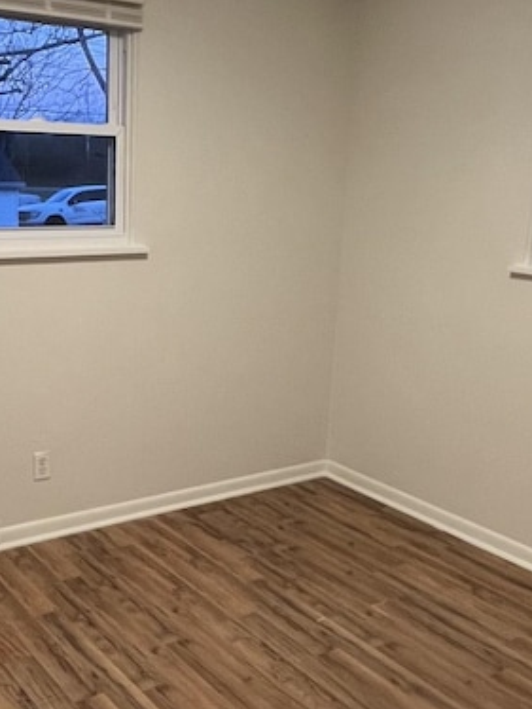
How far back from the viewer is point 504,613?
316cm

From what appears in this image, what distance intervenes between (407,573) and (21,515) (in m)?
1.57

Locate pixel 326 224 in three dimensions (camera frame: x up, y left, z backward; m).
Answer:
(0.62, -0.28, -4.16)

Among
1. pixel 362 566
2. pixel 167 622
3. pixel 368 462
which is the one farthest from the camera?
pixel 368 462

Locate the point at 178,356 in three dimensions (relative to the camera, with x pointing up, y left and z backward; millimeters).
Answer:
(-12, 390, -3796)

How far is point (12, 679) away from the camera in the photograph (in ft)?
8.35

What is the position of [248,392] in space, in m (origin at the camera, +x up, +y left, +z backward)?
(-0.18, 0.09, -4.08)

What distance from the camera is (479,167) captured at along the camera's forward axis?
3.60 meters

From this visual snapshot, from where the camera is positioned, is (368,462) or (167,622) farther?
(368,462)

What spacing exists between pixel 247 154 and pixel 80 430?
1400 millimetres

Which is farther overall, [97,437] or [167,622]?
[97,437]

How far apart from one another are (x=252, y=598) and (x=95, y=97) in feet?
6.63

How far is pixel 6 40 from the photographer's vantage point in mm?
3119

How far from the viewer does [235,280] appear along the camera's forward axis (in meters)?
3.90

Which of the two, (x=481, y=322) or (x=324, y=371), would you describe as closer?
(x=481, y=322)

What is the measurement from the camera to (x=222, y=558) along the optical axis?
3457 mm

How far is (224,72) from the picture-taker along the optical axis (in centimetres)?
366

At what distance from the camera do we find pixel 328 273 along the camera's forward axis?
423cm

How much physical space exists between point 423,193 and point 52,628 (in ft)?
7.74

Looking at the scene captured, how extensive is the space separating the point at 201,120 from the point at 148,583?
1.90 m

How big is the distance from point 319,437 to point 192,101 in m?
1.78

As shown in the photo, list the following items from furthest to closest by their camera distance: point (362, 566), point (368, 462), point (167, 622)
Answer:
1. point (368, 462)
2. point (362, 566)
3. point (167, 622)

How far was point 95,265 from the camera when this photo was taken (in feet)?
11.3
